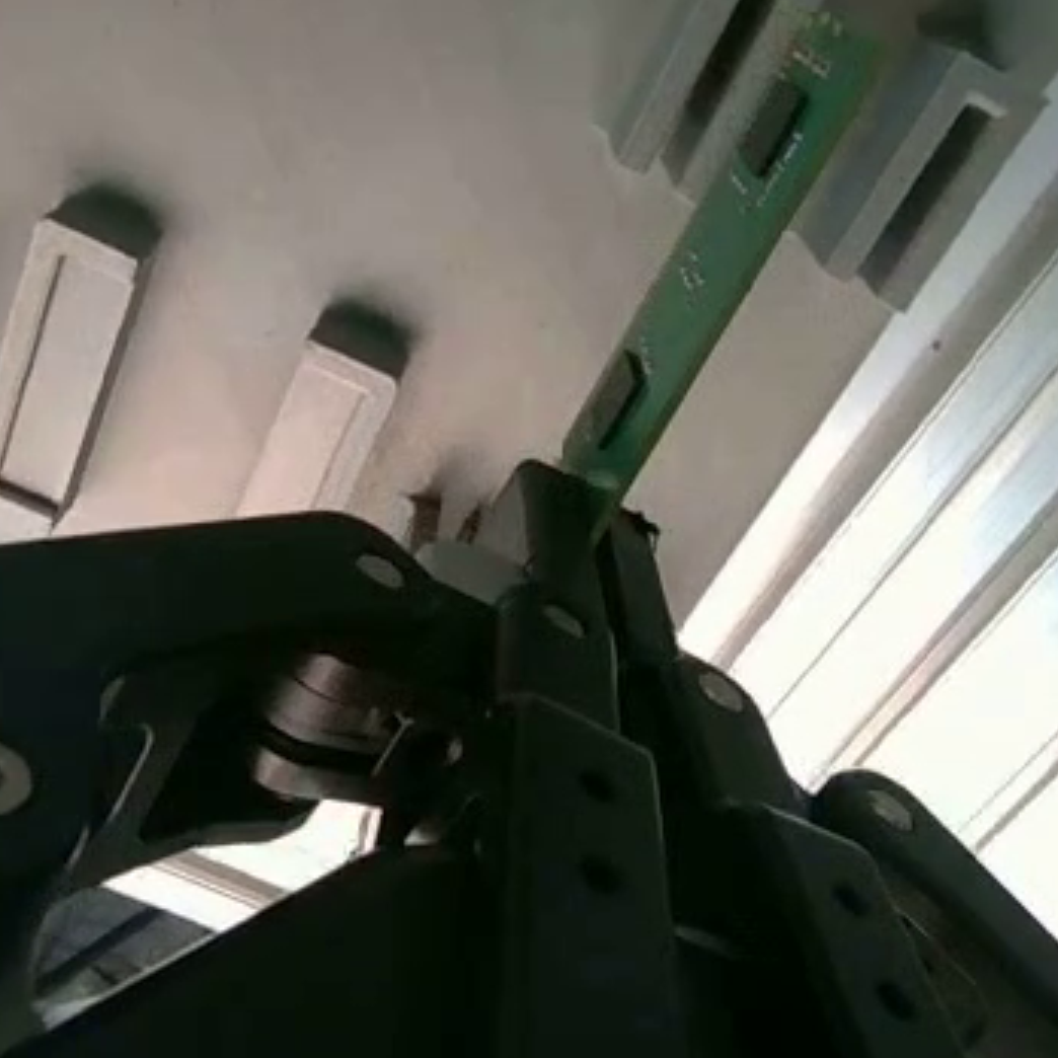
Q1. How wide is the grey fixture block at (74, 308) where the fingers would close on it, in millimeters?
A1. Around 19 mm

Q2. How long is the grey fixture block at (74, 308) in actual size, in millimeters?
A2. Around 59 mm

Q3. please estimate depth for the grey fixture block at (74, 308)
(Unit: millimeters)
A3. Around 205 mm

